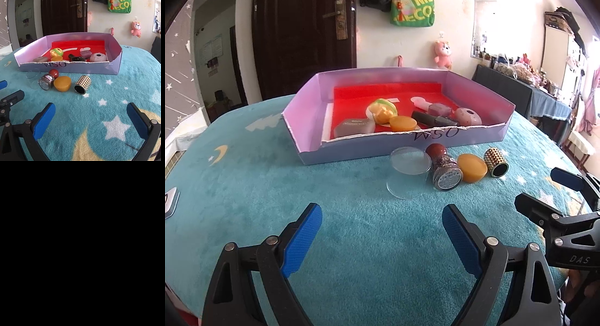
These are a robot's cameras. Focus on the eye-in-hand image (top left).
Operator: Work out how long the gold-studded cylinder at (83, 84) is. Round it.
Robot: 4 cm
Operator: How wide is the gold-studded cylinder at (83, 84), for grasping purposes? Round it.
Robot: 2 cm
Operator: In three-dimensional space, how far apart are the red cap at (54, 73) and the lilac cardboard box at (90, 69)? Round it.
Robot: 8 cm
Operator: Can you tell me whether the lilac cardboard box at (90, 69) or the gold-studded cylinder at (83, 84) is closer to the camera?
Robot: the gold-studded cylinder
